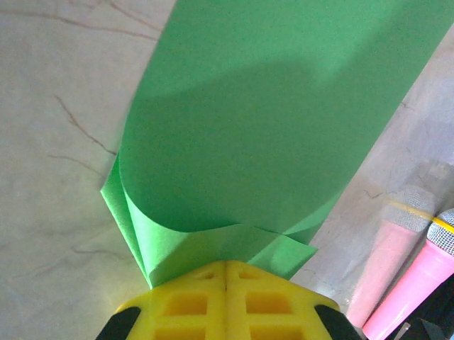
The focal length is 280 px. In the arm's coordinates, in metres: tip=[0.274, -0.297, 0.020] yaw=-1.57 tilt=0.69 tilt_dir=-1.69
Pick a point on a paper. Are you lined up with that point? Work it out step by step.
Paper: pixel (264, 102)
Where the gripper would land if lowered vertically: (220, 271)
Offset right in the image ≈ 0.014 m
Offset up in the image ≈ 0.056 m
Image right, in the arm's axes = (cos(yaw), sin(yaw)) = (cos(-1.57), sin(-1.57)) = (0.001, -1.000)
Image up, in the arm's axes = (-sin(yaw), cos(yaw)) = (1.000, 0.001)
Move = offset right × image right + offset up × image up = 0.014 × (0.001, -1.000) + 0.056 × (1.000, 0.001) = (0.056, -0.014) m
Target = tip + move = (0.274, -0.297) + (0.056, -0.014) = (0.330, -0.311) m
Distance to move = √(0.056² + (-0.014)²) = 0.058 m
Lined up (within 0.02 m)? 0.058 ≥ 0.02, so no
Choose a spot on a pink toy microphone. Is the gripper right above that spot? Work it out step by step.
Pink toy microphone: pixel (433, 265)
Where the gripper would land if lowered vertically: (220, 271)
Offset right in the image ≈ 0.253 m
Offset up in the image ≈ -0.156 m, ignoring height (the point only appears above the landing spot because of the viewpoint)
Image right, in the arm's axes = (cos(yaw), sin(yaw)) = (cos(-1.57), sin(-1.57)) = (0.001, -1.000)
Image up, in the arm's axes = (-sin(yaw), cos(yaw)) = (1.000, 0.001)
Move = offset right × image right + offset up × image up = 0.253 × (0.001, -1.000) + (-0.156) × (1.000, 0.001) = (-0.156, -0.253) m
Target = tip + move = (0.274, -0.297) + (-0.156, -0.253) = (0.118, -0.550) m
Distance to move = √((-0.156)² + (-0.253)²) = 0.297 m
Lined up (within 0.02 m)? 0.297 ≥ 0.02, so no
